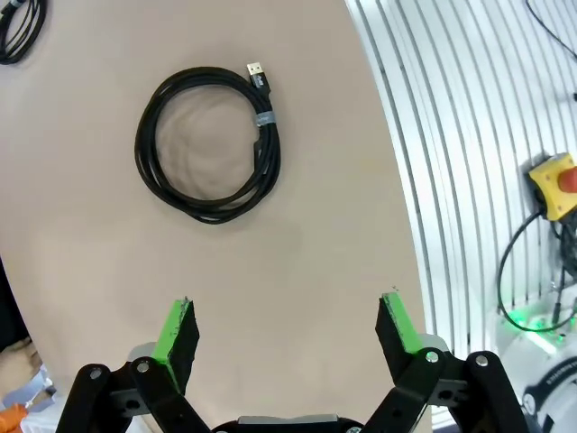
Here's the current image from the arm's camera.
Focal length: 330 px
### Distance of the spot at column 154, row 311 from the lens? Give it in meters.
approximately 0.359m

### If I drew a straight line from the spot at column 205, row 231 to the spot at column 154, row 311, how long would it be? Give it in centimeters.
approximately 12.4cm

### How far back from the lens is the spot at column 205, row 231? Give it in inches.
approximately 13.1in

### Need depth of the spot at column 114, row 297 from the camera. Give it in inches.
approximately 14.3in

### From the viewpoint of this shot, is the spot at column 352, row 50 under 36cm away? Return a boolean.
true

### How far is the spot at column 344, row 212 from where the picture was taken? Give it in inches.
approximately 12.3in

